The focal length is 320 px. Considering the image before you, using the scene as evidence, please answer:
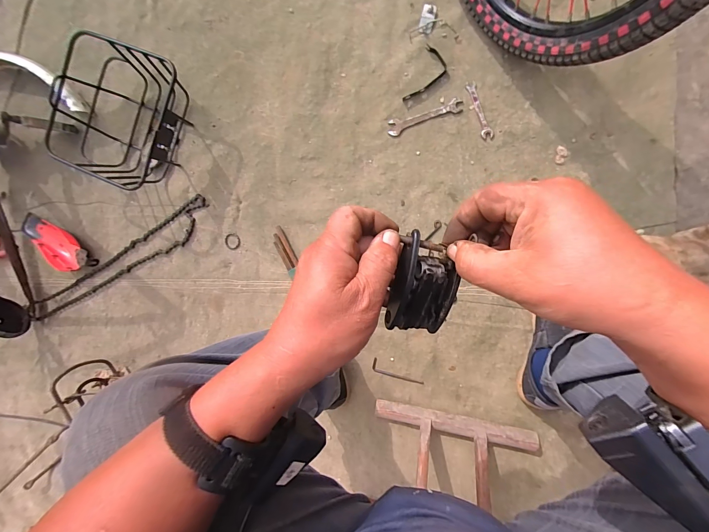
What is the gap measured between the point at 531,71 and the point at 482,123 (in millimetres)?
129

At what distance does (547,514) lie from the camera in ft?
1.04

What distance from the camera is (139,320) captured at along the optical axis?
2.516ft

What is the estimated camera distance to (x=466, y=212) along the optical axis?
0.733 feet

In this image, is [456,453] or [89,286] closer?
[456,453]

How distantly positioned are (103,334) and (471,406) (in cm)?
88.2

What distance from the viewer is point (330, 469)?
721 mm

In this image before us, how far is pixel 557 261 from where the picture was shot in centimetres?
16.9

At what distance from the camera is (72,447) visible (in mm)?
255

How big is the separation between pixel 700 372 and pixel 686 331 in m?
0.02

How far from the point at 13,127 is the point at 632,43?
111.3 cm

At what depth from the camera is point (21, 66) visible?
0.69 m

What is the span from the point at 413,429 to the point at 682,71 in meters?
0.86

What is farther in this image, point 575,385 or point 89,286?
point 89,286

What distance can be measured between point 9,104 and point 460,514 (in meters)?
1.13

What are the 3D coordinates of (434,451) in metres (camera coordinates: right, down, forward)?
(0.171, 0.398, 0.689)

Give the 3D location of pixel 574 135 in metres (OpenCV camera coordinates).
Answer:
(0.418, -0.248, 0.607)

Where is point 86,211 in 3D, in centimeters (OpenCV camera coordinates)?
(-62.4, -12.8, 74.4)

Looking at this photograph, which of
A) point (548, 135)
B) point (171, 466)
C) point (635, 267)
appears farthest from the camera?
point (548, 135)

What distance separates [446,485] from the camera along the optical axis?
26.65 inches

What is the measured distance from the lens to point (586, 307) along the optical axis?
0.536ft

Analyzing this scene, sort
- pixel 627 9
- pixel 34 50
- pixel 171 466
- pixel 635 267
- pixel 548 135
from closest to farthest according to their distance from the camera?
pixel 635 267
pixel 171 466
pixel 627 9
pixel 548 135
pixel 34 50

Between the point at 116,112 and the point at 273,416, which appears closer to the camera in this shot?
the point at 273,416
